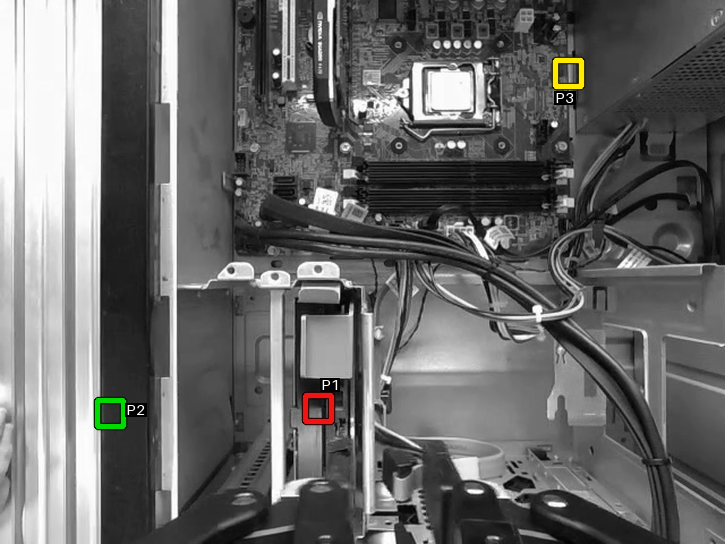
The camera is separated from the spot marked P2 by 16.8 centimeters.
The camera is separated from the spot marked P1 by 18.9 centimeters.
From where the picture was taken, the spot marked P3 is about 32.9 centimeters away.
